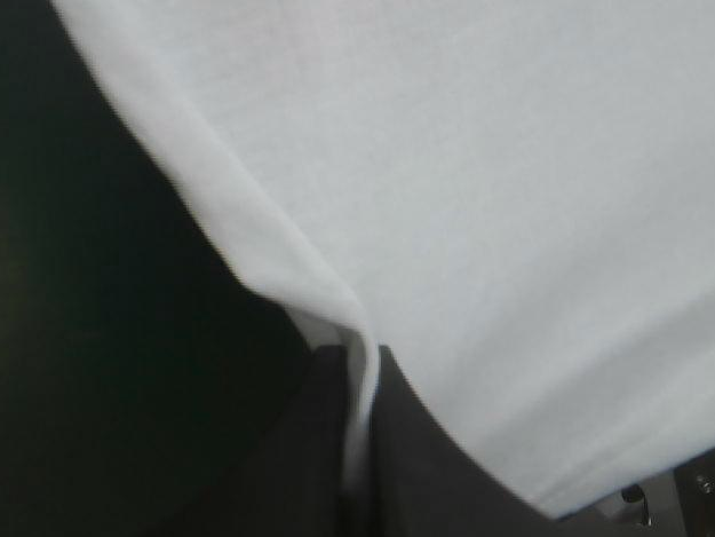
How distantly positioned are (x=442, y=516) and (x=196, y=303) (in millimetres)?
99

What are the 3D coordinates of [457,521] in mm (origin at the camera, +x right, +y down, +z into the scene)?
(11, 27, 63)

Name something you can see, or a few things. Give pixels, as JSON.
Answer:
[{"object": "T-shirt", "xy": [470, 196]}]

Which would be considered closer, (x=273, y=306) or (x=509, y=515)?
(x=509, y=515)

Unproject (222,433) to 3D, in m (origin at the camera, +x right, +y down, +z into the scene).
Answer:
(-0.037, 0.045, 0.159)

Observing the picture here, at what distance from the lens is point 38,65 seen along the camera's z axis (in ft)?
0.403

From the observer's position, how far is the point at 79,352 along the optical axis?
0.143 metres

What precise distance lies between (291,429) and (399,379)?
2.4cm

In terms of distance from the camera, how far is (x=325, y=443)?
81mm

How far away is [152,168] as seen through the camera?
5.34 inches

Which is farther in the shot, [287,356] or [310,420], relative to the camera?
[287,356]

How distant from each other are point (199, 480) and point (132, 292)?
5.7 centimetres

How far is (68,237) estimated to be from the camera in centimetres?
13.4

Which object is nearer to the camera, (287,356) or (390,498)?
(390,498)

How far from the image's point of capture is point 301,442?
81 millimetres

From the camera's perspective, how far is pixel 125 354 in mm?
146

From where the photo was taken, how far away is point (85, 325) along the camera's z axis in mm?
141

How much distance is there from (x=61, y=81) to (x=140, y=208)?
0.033 meters
